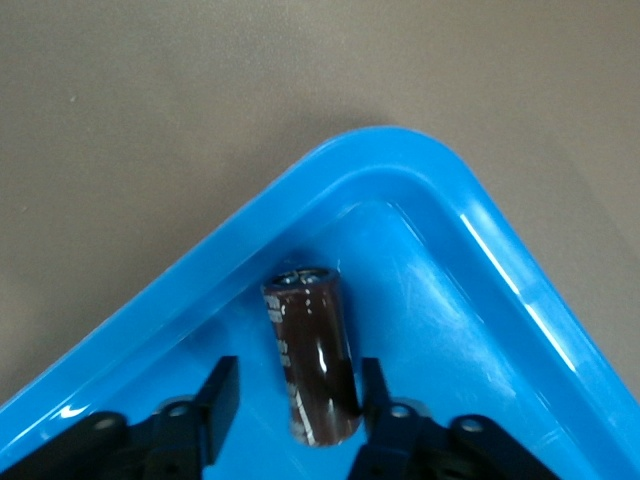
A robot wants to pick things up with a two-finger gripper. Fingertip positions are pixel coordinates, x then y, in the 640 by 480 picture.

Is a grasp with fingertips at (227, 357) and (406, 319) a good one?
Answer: Yes

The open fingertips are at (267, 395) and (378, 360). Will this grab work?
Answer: Yes

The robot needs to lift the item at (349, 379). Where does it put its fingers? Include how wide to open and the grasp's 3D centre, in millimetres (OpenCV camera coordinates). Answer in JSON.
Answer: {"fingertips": [[257, 353], [376, 333]], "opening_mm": 48, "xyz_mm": [-3, 39, 154]}

